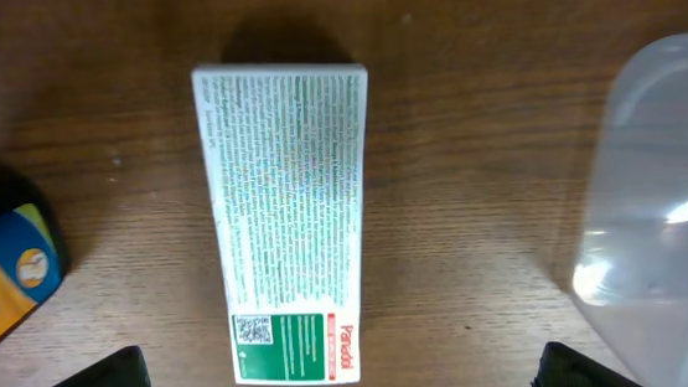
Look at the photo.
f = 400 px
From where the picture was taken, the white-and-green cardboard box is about 5 inches away.
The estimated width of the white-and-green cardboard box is 2 inches.
